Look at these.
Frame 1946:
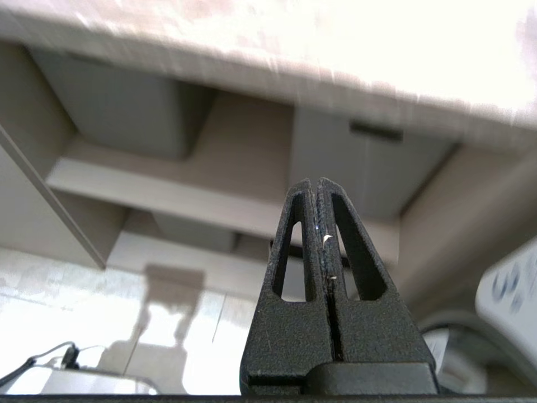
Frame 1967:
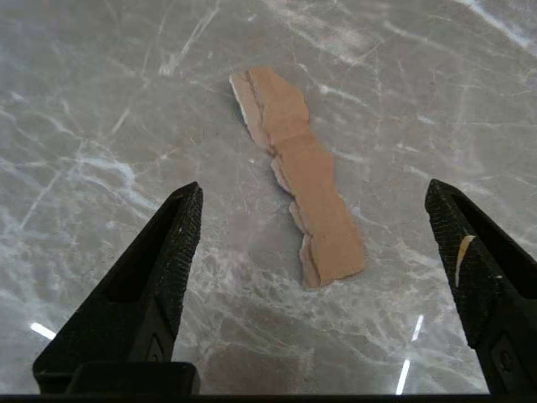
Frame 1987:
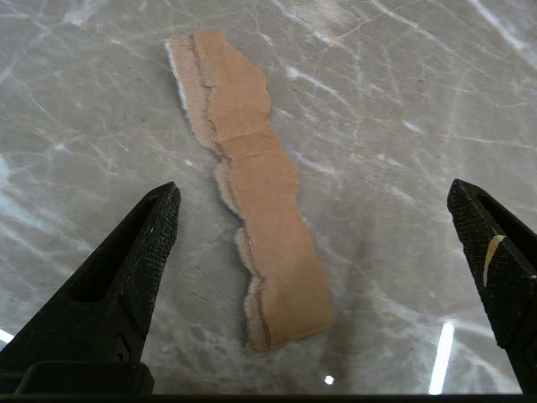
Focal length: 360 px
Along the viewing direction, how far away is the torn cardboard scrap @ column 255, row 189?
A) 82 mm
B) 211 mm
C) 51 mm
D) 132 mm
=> D
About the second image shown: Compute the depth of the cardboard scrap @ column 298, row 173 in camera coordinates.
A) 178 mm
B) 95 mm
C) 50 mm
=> A
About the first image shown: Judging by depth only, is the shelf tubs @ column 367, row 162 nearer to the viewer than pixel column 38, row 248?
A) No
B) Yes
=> B
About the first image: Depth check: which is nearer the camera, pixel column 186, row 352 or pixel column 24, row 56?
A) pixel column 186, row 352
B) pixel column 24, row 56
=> B
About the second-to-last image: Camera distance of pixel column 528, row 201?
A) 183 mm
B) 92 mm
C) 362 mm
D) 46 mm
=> A
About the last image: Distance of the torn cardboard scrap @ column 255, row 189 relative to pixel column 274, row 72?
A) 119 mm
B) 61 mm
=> B
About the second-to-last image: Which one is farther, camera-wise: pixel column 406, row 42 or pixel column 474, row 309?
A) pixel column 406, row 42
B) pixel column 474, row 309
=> A
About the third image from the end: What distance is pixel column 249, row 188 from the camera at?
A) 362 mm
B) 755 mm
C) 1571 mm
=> B
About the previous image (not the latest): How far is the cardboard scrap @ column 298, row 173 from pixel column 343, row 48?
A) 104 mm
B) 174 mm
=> A
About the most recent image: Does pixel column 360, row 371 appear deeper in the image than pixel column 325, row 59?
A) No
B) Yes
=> A
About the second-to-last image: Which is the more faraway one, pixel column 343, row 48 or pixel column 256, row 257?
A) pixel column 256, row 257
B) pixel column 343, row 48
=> B
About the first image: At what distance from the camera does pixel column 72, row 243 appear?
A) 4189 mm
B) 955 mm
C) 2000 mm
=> B
